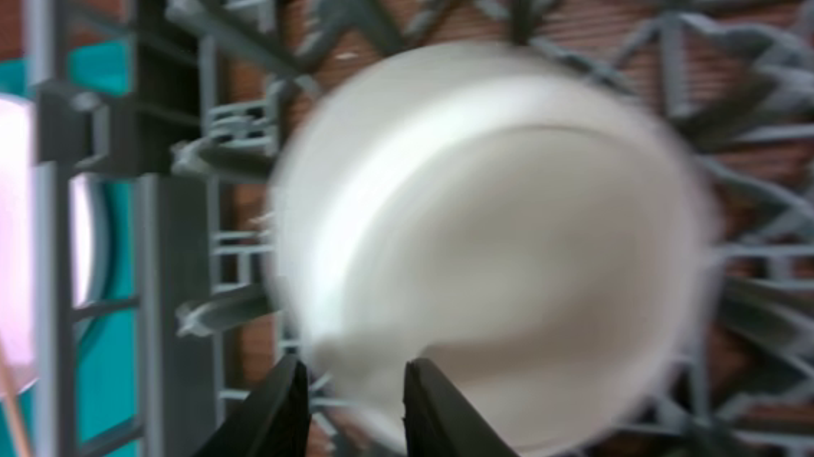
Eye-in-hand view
Q1. Which is closer to your fingertips, the chopstick @ (10, 401) or the dish rack @ (200, 19)?
A1. the dish rack

